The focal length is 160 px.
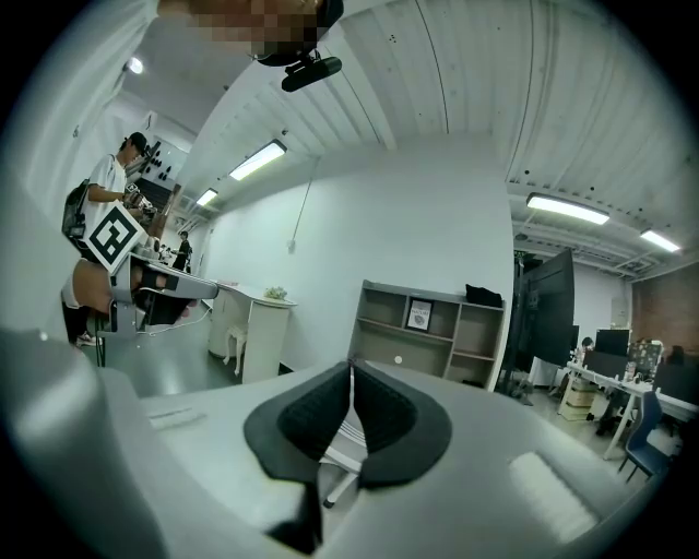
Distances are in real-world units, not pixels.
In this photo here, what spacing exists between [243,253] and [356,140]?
7.253ft

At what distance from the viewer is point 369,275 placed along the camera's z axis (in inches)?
49.24

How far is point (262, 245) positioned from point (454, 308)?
7.241ft

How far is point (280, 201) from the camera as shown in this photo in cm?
206.5

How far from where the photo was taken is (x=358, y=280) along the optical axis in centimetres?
128.4

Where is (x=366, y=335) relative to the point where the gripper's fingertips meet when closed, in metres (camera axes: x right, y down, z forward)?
(0.141, 0.363, 1.060)

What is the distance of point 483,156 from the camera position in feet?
3.186

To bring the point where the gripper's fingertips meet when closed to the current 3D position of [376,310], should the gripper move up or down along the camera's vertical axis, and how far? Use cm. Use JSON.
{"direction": "down", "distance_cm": 17.6}

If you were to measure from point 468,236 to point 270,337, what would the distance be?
1.581m

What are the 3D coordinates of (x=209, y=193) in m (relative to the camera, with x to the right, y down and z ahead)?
(-2.704, -1.661, 2.444)

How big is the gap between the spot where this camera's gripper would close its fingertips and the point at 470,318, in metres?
1.097

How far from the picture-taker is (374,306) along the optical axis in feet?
3.872

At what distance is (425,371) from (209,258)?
439.8 centimetres

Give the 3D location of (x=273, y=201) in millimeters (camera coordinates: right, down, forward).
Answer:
(-1078, -1124, 2150)

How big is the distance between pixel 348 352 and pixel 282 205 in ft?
6.419

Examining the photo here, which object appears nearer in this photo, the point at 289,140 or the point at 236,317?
the point at 236,317

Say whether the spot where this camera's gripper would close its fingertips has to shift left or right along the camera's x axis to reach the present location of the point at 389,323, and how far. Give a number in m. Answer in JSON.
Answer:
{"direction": "right", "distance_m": 0.292}

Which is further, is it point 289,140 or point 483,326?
point 289,140

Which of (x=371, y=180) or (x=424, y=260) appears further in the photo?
(x=371, y=180)

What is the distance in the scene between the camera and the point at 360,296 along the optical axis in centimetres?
111.8

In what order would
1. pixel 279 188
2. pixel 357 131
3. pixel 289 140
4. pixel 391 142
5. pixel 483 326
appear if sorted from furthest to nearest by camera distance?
pixel 279 188 > pixel 289 140 > pixel 357 131 > pixel 391 142 > pixel 483 326

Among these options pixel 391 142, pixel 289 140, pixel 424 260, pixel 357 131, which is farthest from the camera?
pixel 289 140

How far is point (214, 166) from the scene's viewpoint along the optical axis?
6.967 ft

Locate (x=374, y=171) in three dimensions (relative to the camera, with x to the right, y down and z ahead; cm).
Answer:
(25.3, -104.1, 143.5)

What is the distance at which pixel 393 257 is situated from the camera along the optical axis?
118.8 cm

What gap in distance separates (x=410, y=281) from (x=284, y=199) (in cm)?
192.2

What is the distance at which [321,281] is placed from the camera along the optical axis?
4.748 ft
